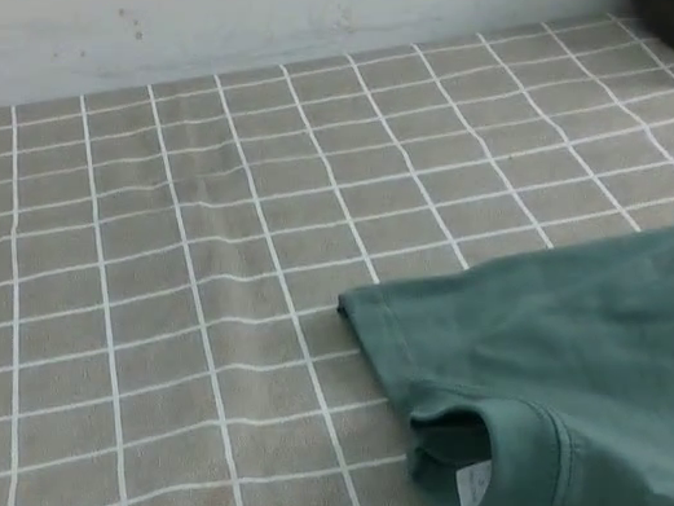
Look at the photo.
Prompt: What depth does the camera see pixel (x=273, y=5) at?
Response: Approx. 83.8 centimeters.

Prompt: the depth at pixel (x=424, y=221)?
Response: Approx. 65.6 centimeters.

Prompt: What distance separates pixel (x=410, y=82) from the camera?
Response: Approx. 80.7 centimeters.

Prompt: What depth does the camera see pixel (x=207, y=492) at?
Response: Approx. 48.4 centimeters.

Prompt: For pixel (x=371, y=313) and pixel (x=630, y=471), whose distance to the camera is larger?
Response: Pixel (x=371, y=313).

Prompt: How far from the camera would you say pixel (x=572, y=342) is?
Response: Approx. 49.9 centimeters.

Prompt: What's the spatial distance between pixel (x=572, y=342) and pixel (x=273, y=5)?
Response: Approx. 42.6 centimeters.

